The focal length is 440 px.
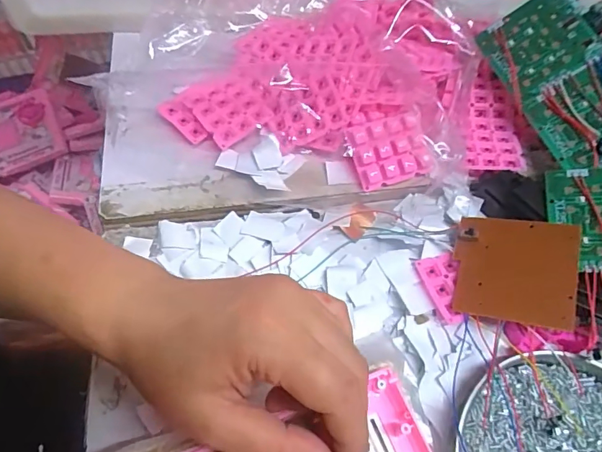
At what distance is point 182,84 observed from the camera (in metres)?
0.378

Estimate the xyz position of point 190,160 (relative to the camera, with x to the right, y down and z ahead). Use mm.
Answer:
(-85, -50, 341)

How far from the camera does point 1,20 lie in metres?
1.028

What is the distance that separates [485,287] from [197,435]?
0.202m

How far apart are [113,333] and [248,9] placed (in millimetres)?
324

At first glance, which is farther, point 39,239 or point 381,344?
point 381,344

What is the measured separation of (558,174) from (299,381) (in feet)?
0.799

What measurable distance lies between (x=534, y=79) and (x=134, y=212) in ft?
1.040

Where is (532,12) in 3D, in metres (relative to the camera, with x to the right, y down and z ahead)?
(0.183, -0.169, 0.351)

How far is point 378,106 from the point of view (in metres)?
0.351

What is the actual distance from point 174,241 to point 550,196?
0.265 m

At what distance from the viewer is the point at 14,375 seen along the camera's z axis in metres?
0.395

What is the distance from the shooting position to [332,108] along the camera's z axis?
0.331 meters

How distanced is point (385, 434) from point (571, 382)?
4.97 inches

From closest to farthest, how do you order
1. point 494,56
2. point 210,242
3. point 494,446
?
point 494,446 < point 210,242 < point 494,56

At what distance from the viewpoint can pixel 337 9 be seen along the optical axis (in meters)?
0.356

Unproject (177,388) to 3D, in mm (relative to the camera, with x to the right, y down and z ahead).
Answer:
(-51, 67, 184)

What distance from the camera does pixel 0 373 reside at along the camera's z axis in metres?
0.393

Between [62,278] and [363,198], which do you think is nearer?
[62,278]

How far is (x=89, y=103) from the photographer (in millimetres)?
1068

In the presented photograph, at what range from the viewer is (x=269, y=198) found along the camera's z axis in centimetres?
32.6

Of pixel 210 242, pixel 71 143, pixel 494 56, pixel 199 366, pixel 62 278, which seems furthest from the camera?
pixel 71 143

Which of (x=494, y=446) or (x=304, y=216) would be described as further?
(x=304, y=216)
